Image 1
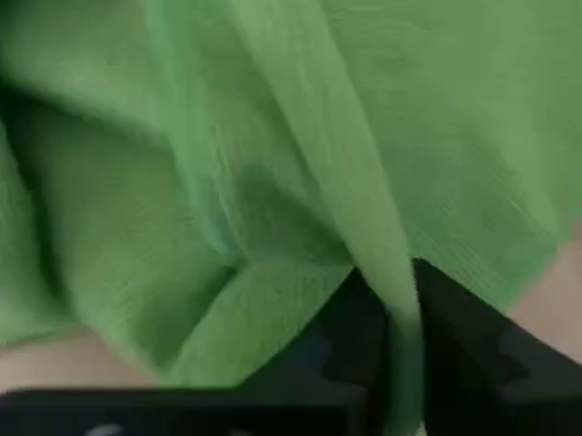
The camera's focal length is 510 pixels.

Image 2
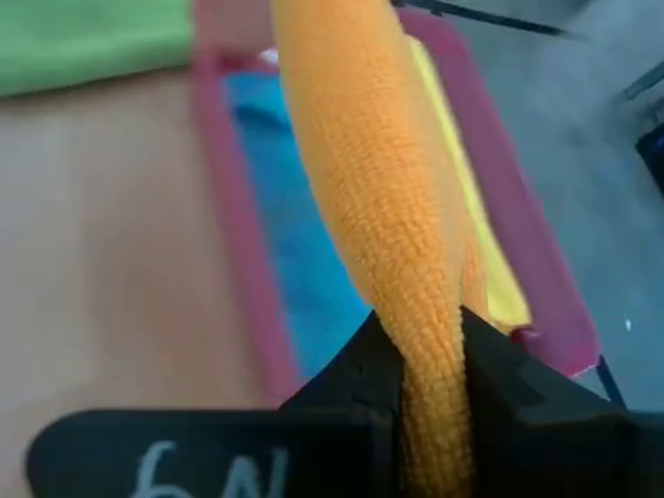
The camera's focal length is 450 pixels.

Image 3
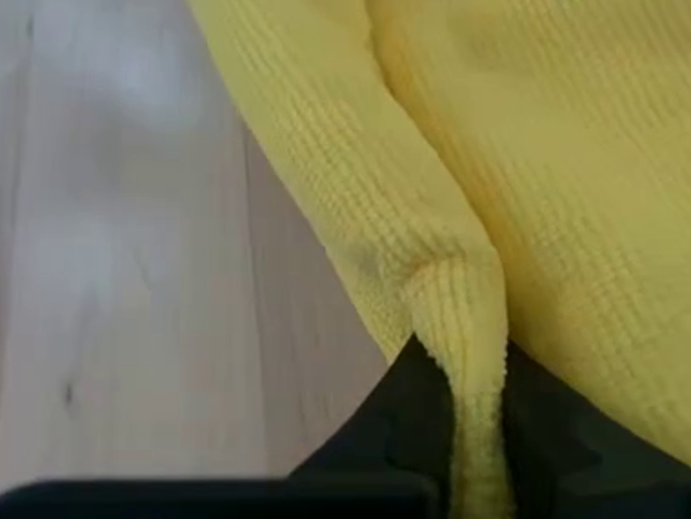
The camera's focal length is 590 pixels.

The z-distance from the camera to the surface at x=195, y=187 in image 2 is 26 centimeters.
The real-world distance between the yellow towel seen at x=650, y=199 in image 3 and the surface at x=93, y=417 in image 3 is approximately 14 centimeters.
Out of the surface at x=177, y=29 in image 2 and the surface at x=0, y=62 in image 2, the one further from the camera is the surface at x=177, y=29 in image 2.
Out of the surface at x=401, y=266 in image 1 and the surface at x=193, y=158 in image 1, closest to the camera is the surface at x=401, y=266 in image 1.
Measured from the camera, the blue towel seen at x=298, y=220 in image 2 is 24 centimeters away.
